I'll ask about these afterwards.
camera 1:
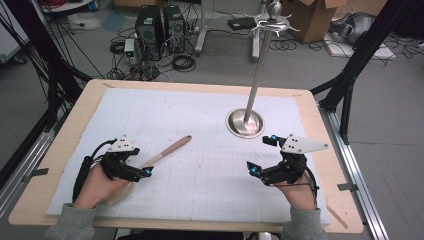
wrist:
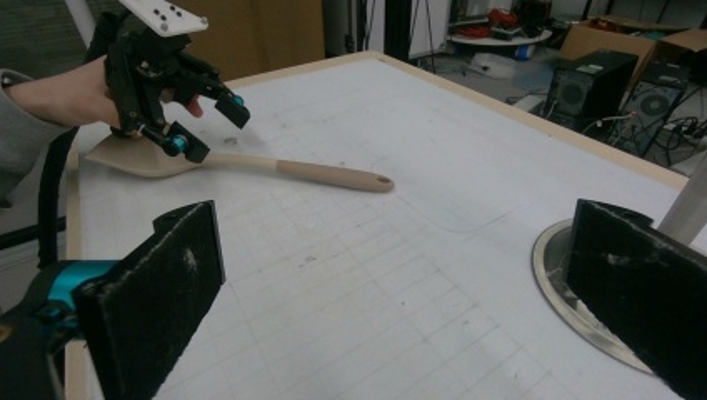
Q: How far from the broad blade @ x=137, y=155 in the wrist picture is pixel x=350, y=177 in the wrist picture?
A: It comes to 0.238 meters.
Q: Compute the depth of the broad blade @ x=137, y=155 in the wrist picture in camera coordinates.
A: 0.396 meters.
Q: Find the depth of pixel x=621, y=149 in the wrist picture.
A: 1.544 meters.
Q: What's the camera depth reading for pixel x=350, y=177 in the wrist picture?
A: The camera is 0.365 meters from pixel x=350, y=177 in the wrist picture.
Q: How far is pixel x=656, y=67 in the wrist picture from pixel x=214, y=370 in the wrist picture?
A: Roughly 1.951 meters in a straight line.
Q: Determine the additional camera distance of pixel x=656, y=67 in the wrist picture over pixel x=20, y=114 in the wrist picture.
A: 1.159 meters more distance.
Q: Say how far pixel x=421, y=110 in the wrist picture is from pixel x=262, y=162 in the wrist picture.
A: I get 0.246 meters.
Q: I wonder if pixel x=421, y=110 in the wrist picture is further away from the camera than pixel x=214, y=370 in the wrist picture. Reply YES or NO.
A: YES
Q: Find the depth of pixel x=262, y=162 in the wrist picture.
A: Close to 0.394 meters.
